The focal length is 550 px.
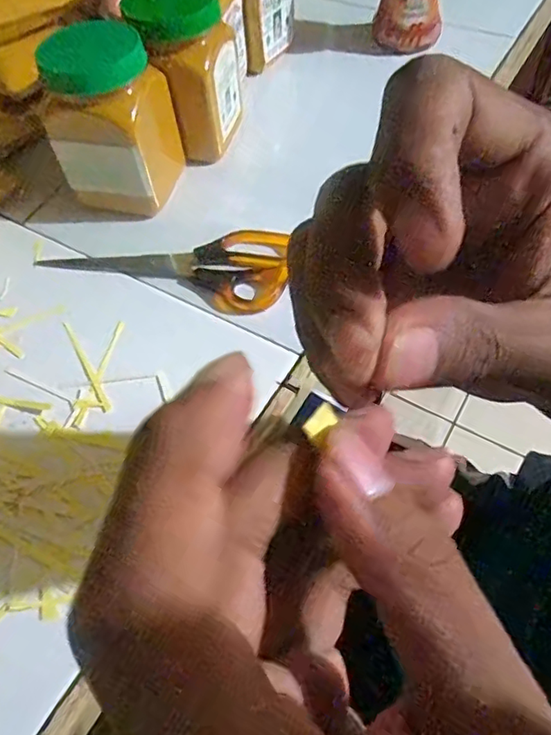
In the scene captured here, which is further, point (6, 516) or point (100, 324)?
point (100, 324)

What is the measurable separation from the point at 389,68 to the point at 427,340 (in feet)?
1.53

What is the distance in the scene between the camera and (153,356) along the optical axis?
12.84 inches

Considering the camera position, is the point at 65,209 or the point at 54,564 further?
the point at 65,209

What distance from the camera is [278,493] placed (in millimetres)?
111

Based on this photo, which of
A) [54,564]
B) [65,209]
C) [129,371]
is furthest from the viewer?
[65,209]

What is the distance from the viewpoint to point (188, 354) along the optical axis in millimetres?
326

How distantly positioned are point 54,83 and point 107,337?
15.1cm

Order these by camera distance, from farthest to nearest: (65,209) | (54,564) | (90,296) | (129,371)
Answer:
(65,209) > (90,296) > (129,371) > (54,564)

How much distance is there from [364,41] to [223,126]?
7.39 inches

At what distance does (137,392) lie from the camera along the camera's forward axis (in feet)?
1.02

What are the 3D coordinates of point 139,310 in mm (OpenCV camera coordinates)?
(-85, -36, 347)

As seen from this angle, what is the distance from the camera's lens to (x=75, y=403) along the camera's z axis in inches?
12.19

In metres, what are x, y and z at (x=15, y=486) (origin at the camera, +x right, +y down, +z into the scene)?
(-0.131, 0.060, 0.282)

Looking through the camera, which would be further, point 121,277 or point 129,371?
point 121,277

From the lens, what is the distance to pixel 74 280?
36.2 centimetres

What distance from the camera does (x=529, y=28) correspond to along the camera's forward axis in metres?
0.50

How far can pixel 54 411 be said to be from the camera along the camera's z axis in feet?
1.01

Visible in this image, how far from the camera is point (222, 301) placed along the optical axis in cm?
34.6

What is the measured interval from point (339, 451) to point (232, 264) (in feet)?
0.86

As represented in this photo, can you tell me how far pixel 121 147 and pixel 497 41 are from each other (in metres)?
0.40

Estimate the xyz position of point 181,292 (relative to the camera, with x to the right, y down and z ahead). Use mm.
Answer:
(-60, -48, 353)
